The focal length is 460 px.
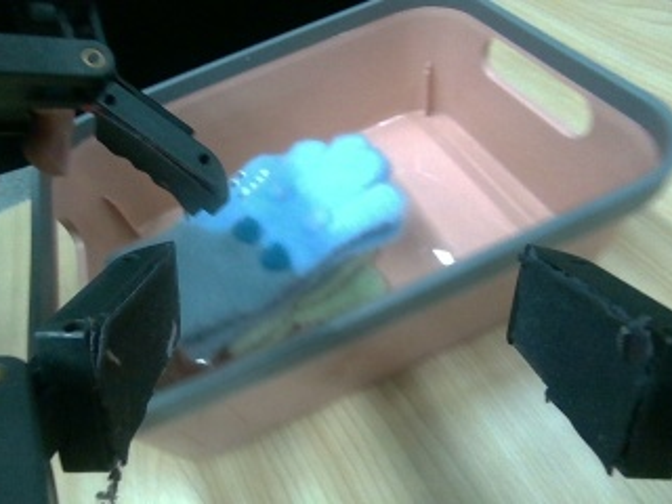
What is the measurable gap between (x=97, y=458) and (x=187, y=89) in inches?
9.62

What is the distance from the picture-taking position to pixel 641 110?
0.20 meters

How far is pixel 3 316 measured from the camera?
288mm

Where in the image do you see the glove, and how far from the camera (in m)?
[297, 225], 0.206 m

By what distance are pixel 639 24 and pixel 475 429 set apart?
343mm

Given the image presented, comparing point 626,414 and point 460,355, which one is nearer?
point 626,414

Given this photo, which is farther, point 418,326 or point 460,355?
point 460,355

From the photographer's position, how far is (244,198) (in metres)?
0.22

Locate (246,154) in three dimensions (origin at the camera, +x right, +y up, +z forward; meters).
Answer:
(-0.062, 0.067, 0.311)

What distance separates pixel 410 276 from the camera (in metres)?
0.26

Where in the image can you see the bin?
(591, 198)

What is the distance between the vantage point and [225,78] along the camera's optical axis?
271 millimetres

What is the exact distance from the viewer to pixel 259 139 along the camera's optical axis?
1.009 ft

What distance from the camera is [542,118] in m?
0.25

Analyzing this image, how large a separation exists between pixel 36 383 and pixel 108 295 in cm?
1.6

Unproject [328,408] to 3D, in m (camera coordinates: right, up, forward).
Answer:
(-0.004, -0.077, 0.225)

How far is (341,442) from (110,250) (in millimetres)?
179

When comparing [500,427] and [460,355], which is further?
[460,355]

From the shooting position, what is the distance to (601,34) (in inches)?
14.43
